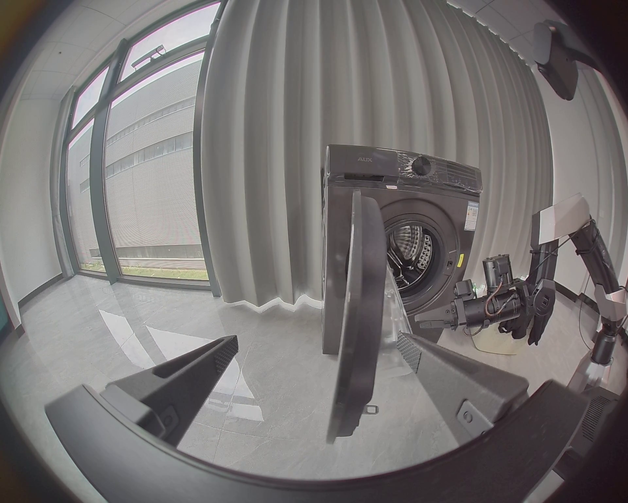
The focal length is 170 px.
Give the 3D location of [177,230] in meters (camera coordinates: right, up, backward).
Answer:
(-1.141, 0.174, -1.189)

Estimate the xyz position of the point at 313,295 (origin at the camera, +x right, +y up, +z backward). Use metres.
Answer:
(0.001, -0.283, -1.073)

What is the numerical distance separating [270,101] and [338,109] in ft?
1.185

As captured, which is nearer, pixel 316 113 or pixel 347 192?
pixel 347 192

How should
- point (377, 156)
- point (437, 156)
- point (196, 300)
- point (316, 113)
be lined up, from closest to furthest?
point (377, 156), point (316, 113), point (437, 156), point (196, 300)

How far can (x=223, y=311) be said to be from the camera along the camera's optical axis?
1006 mm

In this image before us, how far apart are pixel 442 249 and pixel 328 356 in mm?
664

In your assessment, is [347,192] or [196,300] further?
[196,300]

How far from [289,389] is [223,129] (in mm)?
1286

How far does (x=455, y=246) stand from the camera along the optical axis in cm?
53.0

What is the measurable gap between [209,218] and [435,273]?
1143 mm

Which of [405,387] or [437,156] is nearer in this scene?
[405,387]

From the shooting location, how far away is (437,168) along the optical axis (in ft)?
1.452

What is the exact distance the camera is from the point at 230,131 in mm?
748

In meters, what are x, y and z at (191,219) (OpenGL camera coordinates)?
(-0.953, 0.251, -1.140)

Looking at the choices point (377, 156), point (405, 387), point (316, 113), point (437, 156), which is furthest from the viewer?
point (437, 156)

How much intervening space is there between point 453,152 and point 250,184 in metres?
1.219

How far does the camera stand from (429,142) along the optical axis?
75.6 cm

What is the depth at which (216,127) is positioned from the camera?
28.64 inches

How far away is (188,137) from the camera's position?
916mm

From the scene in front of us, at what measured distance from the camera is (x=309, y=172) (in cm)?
84.6

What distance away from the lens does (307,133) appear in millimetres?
780

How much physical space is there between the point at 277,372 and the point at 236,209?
33.03 inches
